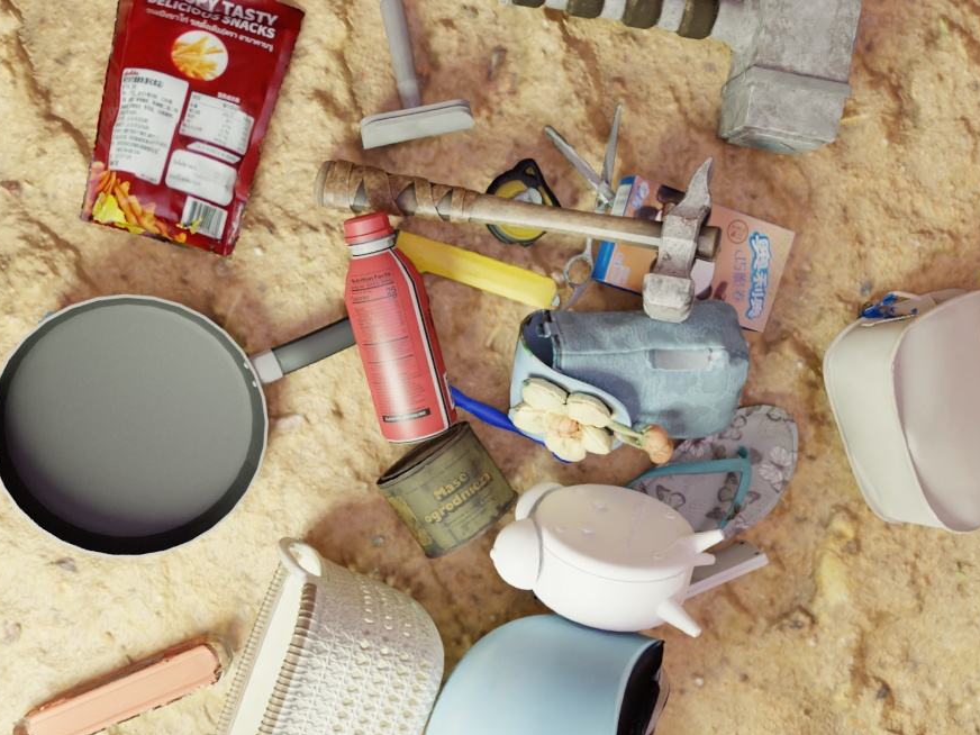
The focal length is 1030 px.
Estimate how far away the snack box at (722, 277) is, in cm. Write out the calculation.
Opposite edges: (610, 212), (785, 267)
True size across the line of sight ~ 14.9 cm
Size in the image = sqrt((785 - 610)**2 + (267 - 212)**2) = 183 px
Distance = focal length * true size / size in the image = 1030 * 14.9 / 183 = 83.9 cm
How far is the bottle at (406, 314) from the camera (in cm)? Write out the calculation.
Opposite edges: (364, 214), (422, 442)
True size across the line of sight ~ 18.3 cm
Size in the image = sqrt((422 - 364)**2 + (442 - 214)**2) = 235 px
Distance = focal length * true size / size in the image = 1030 * 18.3 / 235 = 80.2 cm
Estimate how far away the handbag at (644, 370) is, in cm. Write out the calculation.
Opposite edges: (512, 369), (748, 369)
True size across the line of sight ~ 18.6 cm
Size in the image = 748 - 512 = 236 px
Distance = focal length * true size / size in the image = 1030 * 18.6 / 236 = 81.2 cm
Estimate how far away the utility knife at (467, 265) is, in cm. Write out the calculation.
Opposite edges: (396, 244), (558, 295)
True size across the line of sight ~ 13.8 cm
Size in the image = sqrt((558 - 396)**2 + (295 - 244)**2) = 170 px
Distance = focal length * true size / size in the image = 1030 * 13.8 / 170 = 83.6 cm
